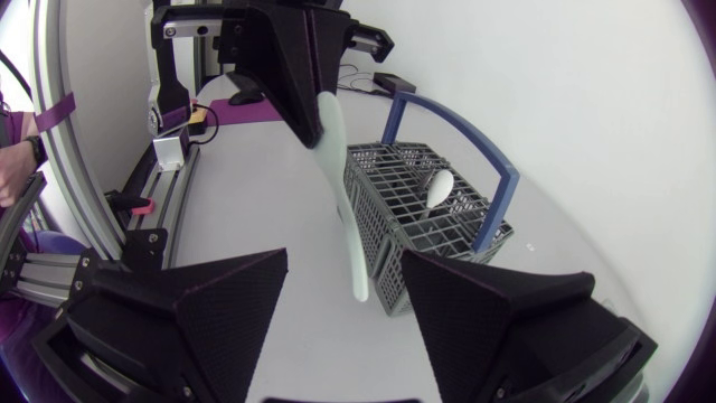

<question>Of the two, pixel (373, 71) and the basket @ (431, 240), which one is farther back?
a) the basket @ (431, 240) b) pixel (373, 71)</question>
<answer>b</answer>
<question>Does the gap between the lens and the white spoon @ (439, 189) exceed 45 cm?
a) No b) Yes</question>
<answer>a</answer>
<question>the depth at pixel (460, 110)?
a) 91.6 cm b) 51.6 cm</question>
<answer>a</answer>
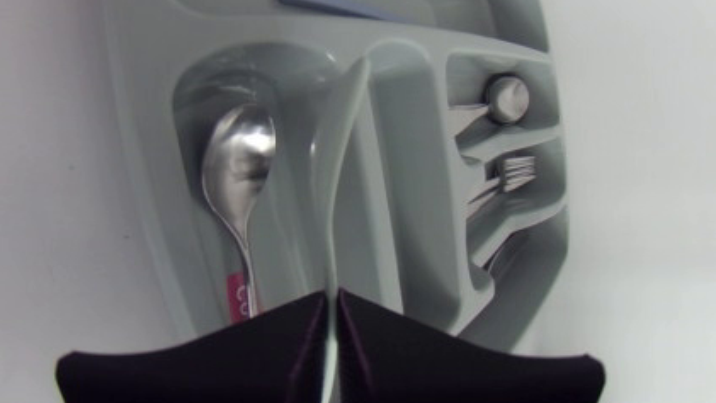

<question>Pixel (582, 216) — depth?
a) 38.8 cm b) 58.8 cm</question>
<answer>b</answer>
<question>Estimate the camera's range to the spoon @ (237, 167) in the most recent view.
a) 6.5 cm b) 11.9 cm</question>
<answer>b</answer>
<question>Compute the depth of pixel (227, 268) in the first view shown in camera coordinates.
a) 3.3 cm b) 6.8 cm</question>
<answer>b</answer>
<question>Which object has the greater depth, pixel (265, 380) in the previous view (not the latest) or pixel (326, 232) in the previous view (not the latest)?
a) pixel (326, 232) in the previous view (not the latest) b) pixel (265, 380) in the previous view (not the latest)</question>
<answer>a</answer>
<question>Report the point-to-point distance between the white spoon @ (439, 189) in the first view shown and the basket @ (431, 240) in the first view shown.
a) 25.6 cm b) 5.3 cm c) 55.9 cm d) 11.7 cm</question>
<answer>b</answer>
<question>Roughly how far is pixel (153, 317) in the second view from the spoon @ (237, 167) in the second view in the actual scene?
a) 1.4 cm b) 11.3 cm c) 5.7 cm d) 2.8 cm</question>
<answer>c</answer>
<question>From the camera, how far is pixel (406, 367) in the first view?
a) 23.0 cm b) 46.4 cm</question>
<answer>a</answer>
